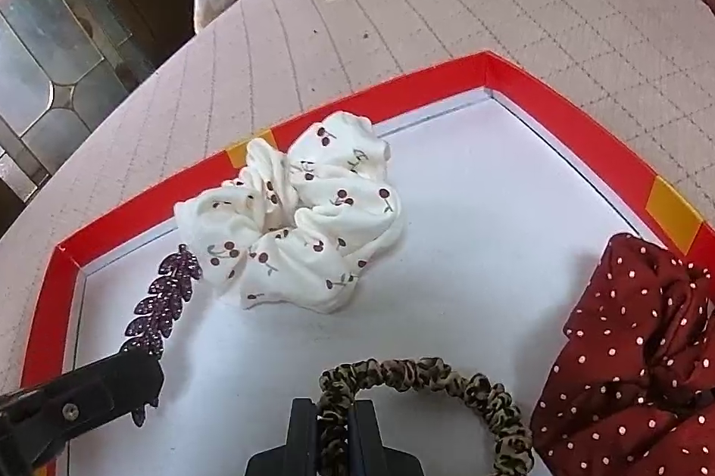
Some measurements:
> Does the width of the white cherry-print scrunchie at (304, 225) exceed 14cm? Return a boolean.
False
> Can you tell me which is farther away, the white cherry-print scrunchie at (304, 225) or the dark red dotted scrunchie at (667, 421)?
The white cherry-print scrunchie
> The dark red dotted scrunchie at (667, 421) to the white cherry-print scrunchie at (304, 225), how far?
~12.9cm
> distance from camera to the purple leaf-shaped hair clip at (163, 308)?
~16.5cm
